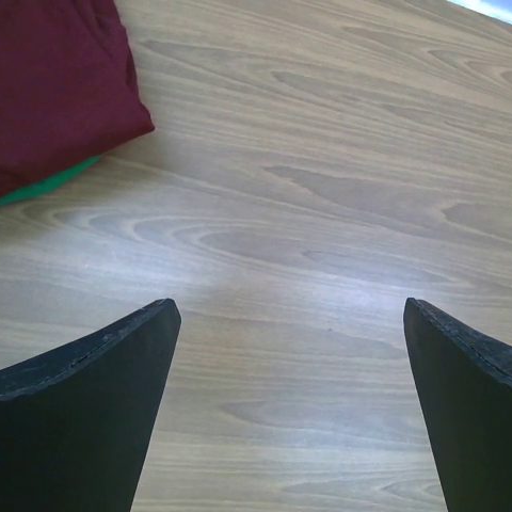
The approach-axis offset between the TCP and the dark maroon cloth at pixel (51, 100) is 17.3 centimeters.
The lateral move that lines the hand up with the dark maroon cloth is 16.2 centimeters to the left.
